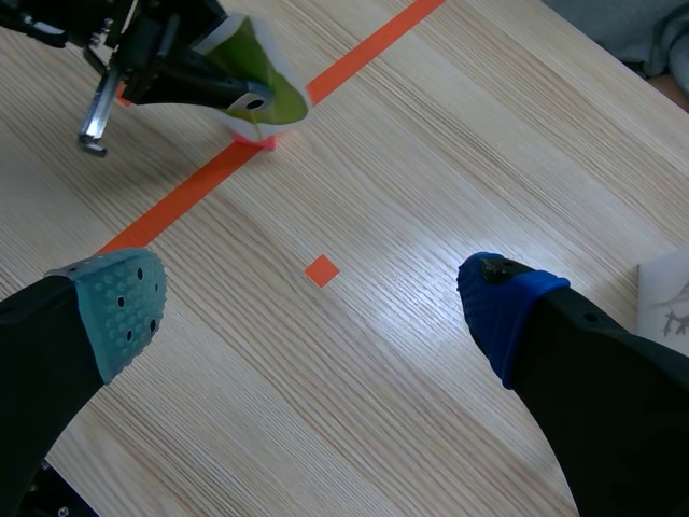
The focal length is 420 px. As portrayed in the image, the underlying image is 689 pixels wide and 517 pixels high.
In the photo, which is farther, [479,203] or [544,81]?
[544,81]

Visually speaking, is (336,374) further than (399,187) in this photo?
No

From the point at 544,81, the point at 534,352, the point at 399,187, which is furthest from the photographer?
the point at 544,81

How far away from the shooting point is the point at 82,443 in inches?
10.40

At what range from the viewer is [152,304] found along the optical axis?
11.2 cm

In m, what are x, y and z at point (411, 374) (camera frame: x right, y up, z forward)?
(0.045, -0.088, 0.312)

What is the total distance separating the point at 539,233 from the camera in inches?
14.48

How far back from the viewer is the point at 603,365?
0.072 meters

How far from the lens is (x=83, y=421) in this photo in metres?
0.268

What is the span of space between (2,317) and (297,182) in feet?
0.922

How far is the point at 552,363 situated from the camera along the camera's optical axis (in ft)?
0.282

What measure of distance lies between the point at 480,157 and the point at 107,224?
314 mm

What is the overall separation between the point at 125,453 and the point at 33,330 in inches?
9.43

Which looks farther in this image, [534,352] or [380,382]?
[380,382]

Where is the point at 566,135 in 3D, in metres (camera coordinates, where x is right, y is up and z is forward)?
(0.210, 0.118, 0.406)

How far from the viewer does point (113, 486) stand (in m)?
0.260

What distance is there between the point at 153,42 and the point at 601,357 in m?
0.244

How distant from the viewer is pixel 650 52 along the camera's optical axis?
52.3 cm

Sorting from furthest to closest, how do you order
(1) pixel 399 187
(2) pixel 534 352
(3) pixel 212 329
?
(1) pixel 399 187 > (3) pixel 212 329 > (2) pixel 534 352

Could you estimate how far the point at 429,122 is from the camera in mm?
384

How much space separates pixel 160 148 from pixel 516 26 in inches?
14.85

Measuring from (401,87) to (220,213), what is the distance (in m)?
0.204

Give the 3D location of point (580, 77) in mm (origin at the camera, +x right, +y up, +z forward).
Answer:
(239, 186, 433)
